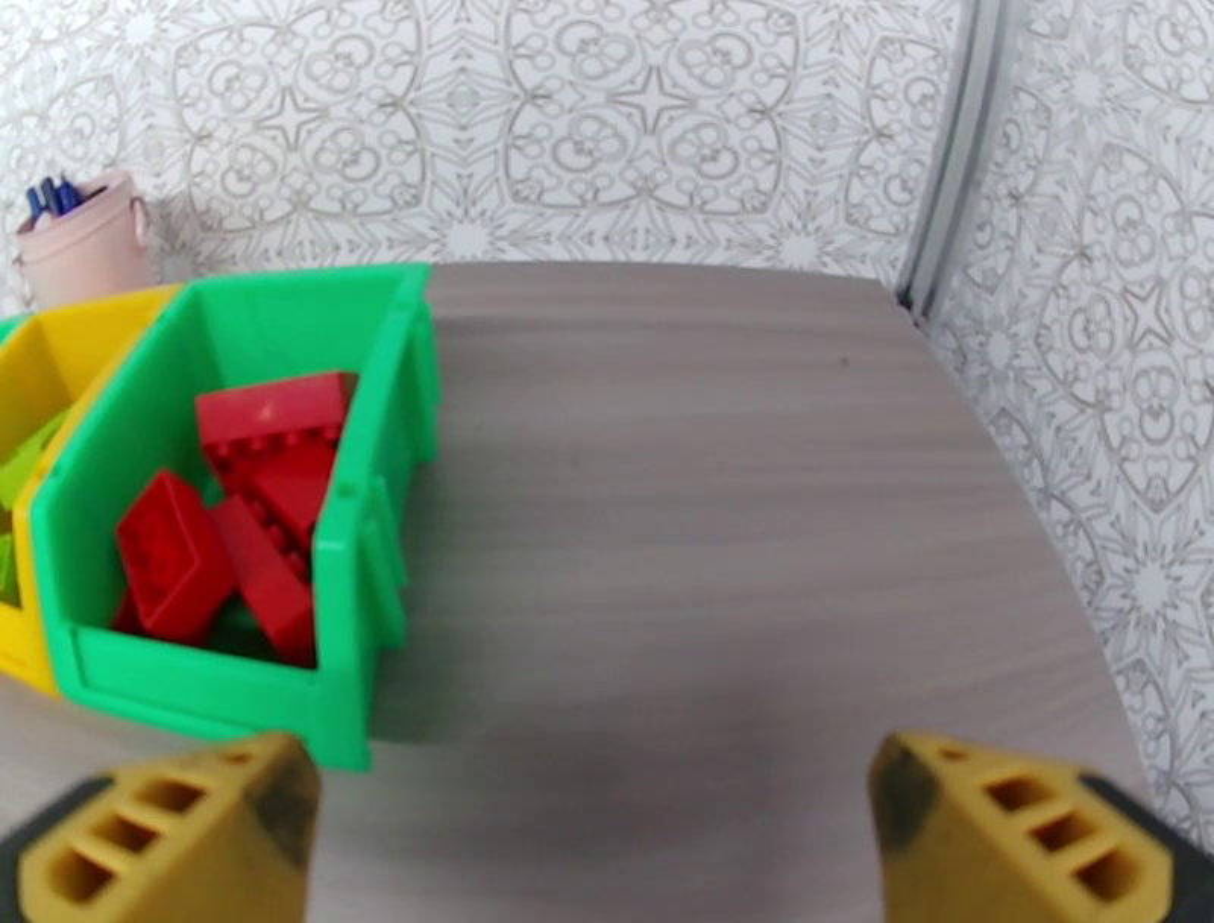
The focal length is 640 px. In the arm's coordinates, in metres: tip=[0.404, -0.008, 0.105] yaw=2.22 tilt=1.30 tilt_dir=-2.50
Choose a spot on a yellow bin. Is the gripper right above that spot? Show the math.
Yellow bin: at (103, 328)
Going straight down, the gripper lands at: (601, 876)
Error right in the picture ≈ -0.246 m
Error up in the picture ≈ 0.182 m
Picture right, in the arm's axes = (cos(yaw), sin(yaw)) = (cos(2.22), sin(2.22)) = (-0.605, 0.797)
Picture up, in the arm's axes = (-sin(yaw), cos(yaw)) = (-0.797, -0.605)
Move = error right · picture right + error up · picture up = -0.246 · (-0.605, 0.797) + 0.182 · (-0.797, -0.605) = (0.004, -0.306) m
New position = tip + move = (0.404, -0.008) + (0.004, -0.306) = (0.408, -0.314) m
Distance to move = √(0.004² + (-0.306)²) = 0.306 m
Lined up (within 0.02 m)? 0.306 ≥ 0.02, so no
